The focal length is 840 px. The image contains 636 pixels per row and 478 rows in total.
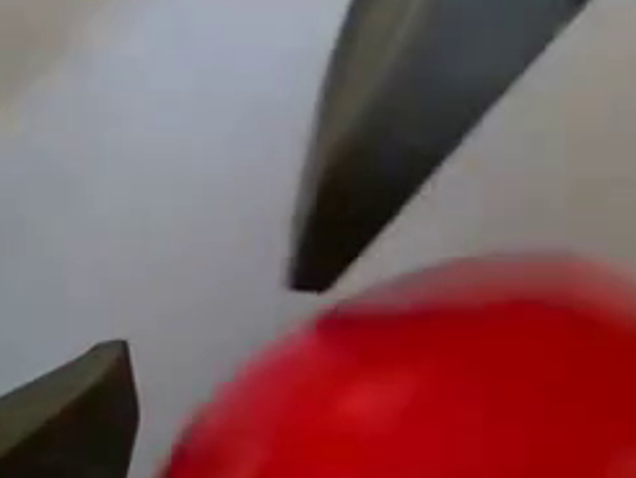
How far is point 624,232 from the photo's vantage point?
14.0 cm

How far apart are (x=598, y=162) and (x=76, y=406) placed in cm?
10.0

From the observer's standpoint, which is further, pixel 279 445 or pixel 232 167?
pixel 232 167

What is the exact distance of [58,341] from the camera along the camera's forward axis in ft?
0.419

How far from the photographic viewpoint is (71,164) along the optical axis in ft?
0.470

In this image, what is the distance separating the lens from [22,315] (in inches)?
5.10

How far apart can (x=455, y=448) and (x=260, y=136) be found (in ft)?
0.293

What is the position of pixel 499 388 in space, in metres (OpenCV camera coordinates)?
(0.015, 0.012, 0.069)

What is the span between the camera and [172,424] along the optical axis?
12.2 cm

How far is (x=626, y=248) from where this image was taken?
0.455 ft

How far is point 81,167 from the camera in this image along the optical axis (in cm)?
14.3

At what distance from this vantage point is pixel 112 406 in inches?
3.96

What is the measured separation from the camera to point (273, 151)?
146 millimetres

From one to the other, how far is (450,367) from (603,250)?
7.6 cm

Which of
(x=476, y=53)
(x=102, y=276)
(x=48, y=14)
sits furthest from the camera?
(x=48, y=14)

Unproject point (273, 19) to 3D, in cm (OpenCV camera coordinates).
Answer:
(-0.8, -4.2, 16.1)

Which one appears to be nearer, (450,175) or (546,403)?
(546,403)

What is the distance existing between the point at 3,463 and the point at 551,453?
0.048 meters

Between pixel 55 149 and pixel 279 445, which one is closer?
pixel 279 445

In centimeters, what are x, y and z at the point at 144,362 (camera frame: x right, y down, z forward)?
(-2.6, 1.8, 12.6)

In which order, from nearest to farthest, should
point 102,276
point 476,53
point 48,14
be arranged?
1. point 476,53
2. point 102,276
3. point 48,14
